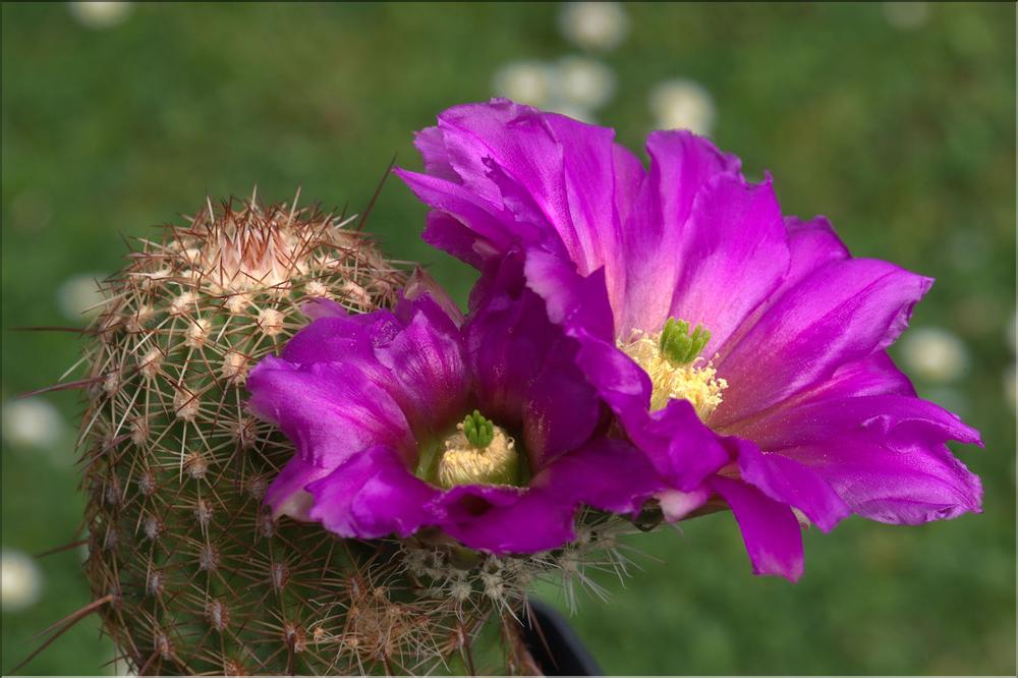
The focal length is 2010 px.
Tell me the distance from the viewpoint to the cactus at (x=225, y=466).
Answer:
262 millimeters
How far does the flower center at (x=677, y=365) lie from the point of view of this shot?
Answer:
259 millimeters
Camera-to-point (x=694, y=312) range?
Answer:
267 millimeters
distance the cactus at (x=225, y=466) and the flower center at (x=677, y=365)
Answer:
60 millimeters
